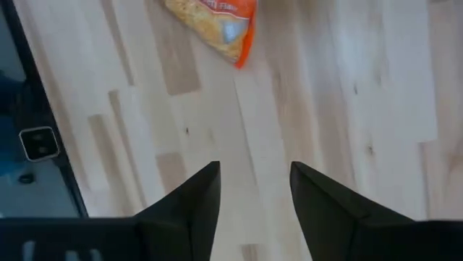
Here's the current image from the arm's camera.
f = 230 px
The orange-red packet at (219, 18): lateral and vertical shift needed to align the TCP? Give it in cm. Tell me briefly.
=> 2.9 cm left and 8.4 cm up.
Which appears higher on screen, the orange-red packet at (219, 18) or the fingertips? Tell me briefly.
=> The orange-red packet at (219, 18) is higher in the photo.
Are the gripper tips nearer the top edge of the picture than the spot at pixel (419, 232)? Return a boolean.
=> True.
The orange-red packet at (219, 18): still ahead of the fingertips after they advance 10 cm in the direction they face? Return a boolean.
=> true
